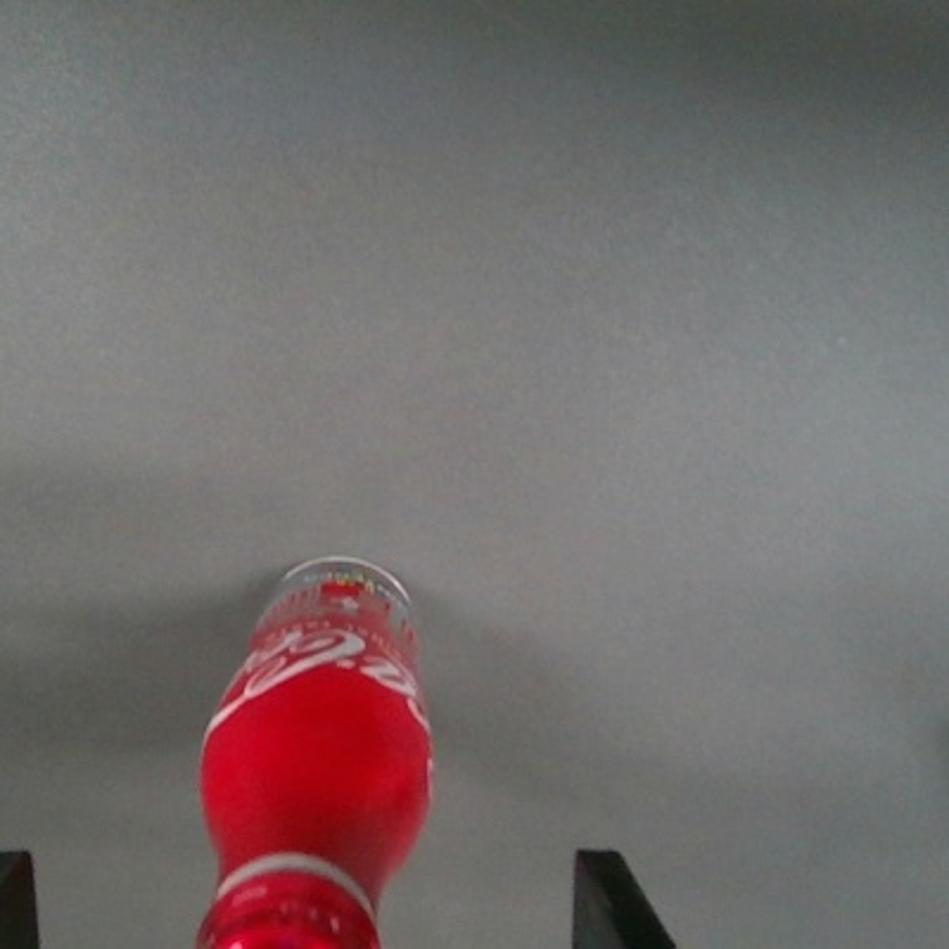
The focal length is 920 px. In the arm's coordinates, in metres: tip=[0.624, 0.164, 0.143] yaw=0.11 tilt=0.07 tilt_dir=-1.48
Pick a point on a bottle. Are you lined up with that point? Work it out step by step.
Bottle: pixel (314, 779)
Spot straight below the gripper: (295, 867)
Gap right in the image ≈ 0.003 m
Gap up in the image ≈ 0.008 m
Image right, in the arm's axes = (cos(yaw), sin(yaw)) = (cos(0.11), sin(0.11)) = (0.994, 0.110)
Image up, in the arm's axes = (-sin(yaw), cos(yaw)) = (-0.110, 0.994)
Move = gap right * image right + gap up * image up = 0.003 * (0.994, 0.110) + 0.008 * (-0.110, 0.994) = (0.002, 0.008) m
Target = tip + move = (0.624, 0.164) + (0.002, 0.008) = (0.626, 0.172) m
Distance to move = sqrt(0.002^2 + 0.008^2) = 0.008 m
Lined up (within 0.02 m)? 0.008 < 0.02, so yes
